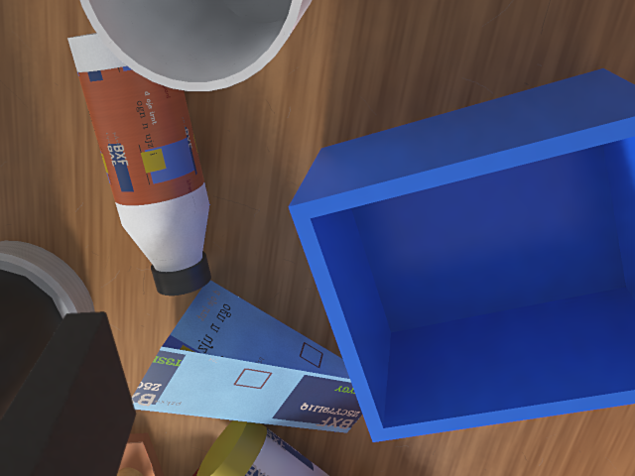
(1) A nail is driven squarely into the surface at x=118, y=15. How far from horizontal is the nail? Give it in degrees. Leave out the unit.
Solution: 7
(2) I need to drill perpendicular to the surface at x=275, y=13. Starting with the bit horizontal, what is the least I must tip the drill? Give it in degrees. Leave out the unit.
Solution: 90
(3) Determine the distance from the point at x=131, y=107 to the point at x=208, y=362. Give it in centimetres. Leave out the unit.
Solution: 13
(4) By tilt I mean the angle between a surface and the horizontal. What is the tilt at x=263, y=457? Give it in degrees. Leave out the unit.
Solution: 65
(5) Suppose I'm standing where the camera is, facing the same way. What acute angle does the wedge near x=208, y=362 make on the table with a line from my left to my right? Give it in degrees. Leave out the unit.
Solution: 31
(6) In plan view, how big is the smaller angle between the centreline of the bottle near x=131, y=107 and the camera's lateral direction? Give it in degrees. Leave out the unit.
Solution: 81
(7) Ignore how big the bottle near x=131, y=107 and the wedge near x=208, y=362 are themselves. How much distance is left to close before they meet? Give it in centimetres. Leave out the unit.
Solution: 1
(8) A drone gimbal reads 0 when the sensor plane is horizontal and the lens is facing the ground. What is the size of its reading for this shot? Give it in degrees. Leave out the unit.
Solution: 25
